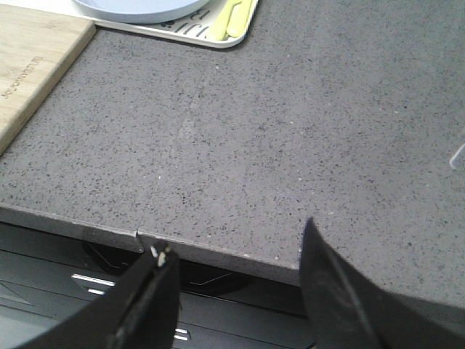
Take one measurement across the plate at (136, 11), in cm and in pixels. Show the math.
True size ≈ 14.2 cm
Opposite edges: (83, 11), (193, 11)
Size in pixels = 193 - 83 = 110 px
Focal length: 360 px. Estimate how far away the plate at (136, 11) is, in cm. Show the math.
Depth = focal length × true size / size in pixels = 360 × 14.2 / 110 = 46.5 cm
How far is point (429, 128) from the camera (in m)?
0.386
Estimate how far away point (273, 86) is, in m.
0.415
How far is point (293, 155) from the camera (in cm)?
35.8
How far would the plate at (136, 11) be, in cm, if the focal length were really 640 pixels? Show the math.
Depth = focal length × true size / size in pixels = 640 × 14.2 / 110 = 82.6 cm
